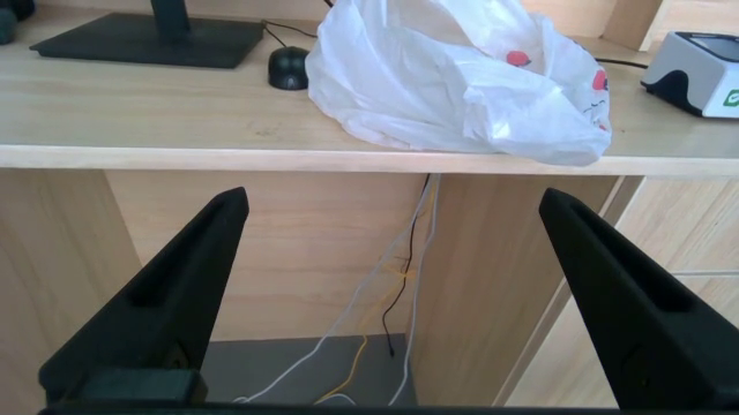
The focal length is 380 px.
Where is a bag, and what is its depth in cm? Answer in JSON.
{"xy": [462, 75], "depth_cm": 21.6}
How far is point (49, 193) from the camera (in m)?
0.62
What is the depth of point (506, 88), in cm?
21.3
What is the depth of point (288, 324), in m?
1.08
